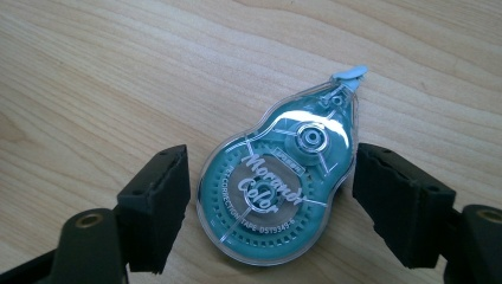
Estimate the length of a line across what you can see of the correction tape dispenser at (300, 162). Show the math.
Physical size ~ 4.2 cm
Edge pixels: (239, 134), (341, 181)
Size in pixels = sqrt((341 - 239)**2 + (181 - 134)**2) = 112 px
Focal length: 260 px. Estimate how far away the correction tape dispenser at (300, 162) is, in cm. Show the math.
Depth = focal length * physical size / size in pixels = 260 * 4.2 / 112 = 9.8 cm
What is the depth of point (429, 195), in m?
0.06
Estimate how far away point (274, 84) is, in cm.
12.2
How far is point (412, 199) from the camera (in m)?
0.06
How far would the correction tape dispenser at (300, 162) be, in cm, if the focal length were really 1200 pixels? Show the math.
Depth = focal length * physical size / size in pixels = 1200 * 4.2 / 112 = 45.0 cm
